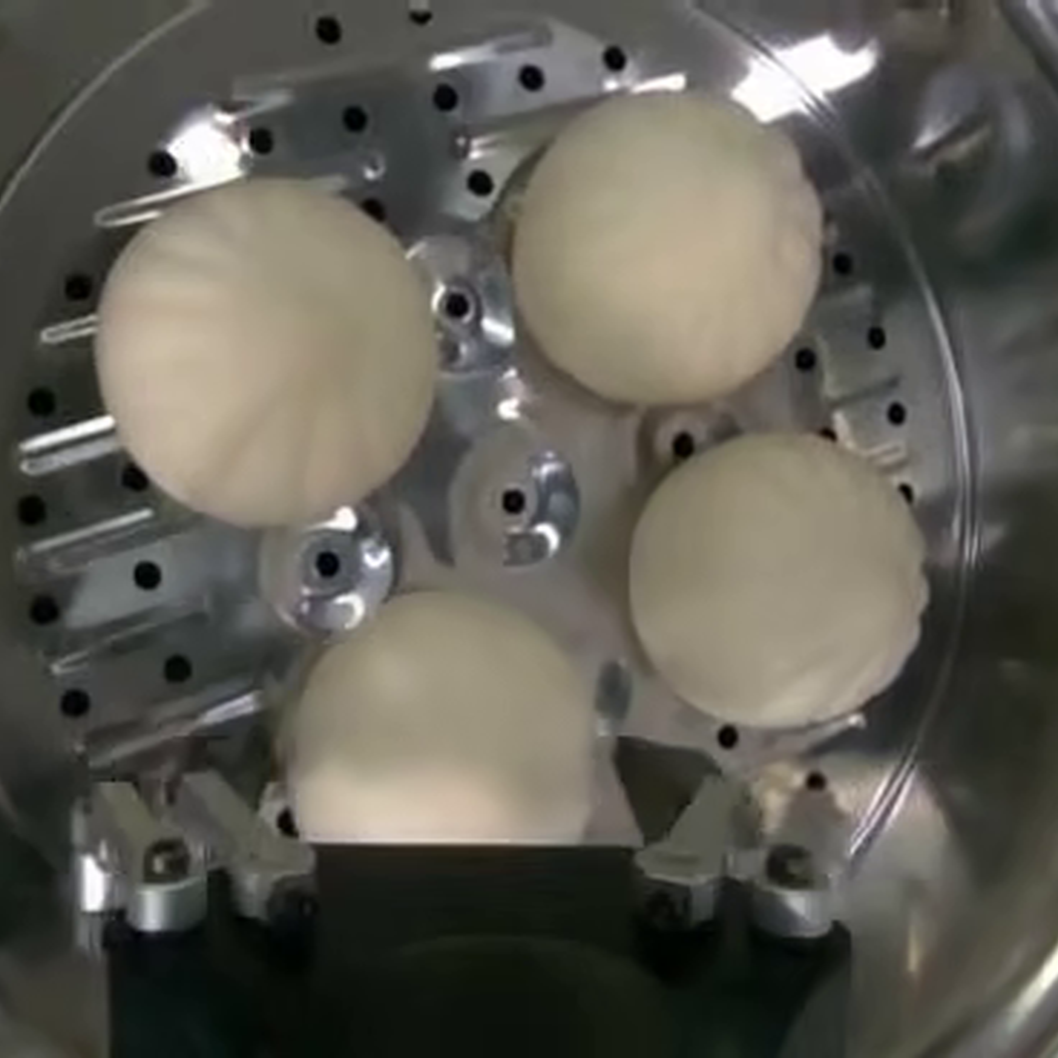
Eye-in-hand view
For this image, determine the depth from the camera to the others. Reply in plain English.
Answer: About 18.0 centimeters from the camera.
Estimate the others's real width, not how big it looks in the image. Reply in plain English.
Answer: 6.9 centimeters, roughly.
